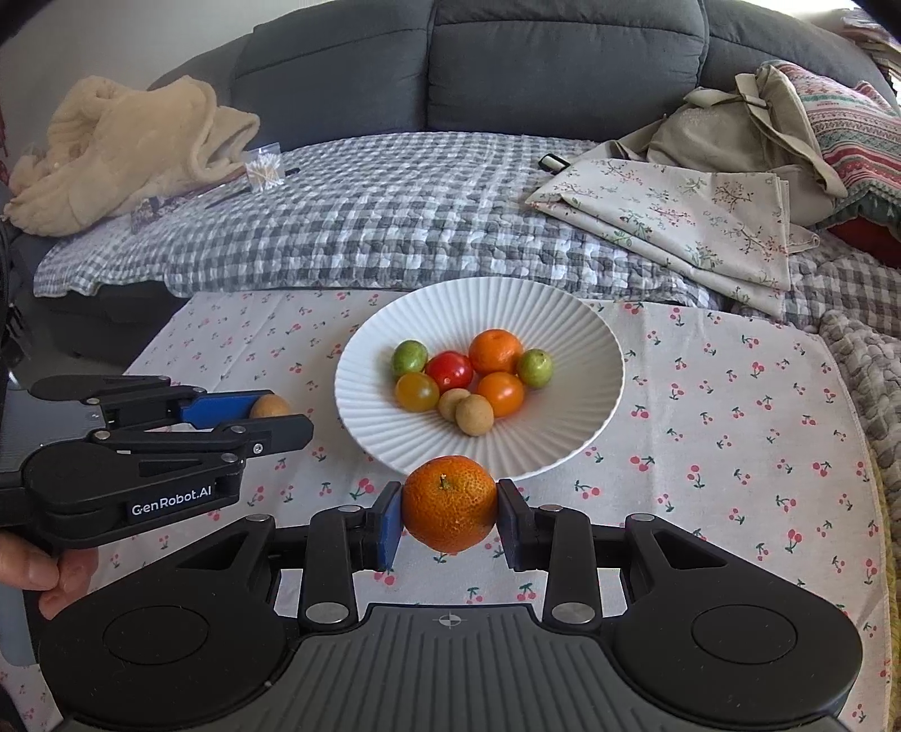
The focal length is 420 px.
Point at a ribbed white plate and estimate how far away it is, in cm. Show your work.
Location: (561, 418)
Endpoints: (335, 378), (623, 378)
Apparent size = 623 - 335 = 288 px
True size ~ 21.2 cm
Distance = focal length * true size / apparent size = 420 * 21.2 / 288 = 30.9 cm
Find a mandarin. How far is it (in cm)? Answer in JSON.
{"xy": [449, 499], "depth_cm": 12.5}
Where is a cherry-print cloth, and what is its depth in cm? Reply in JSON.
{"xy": [733, 436], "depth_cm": 27.3}
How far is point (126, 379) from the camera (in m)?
0.180
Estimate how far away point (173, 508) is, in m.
0.119
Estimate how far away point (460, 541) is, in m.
0.125
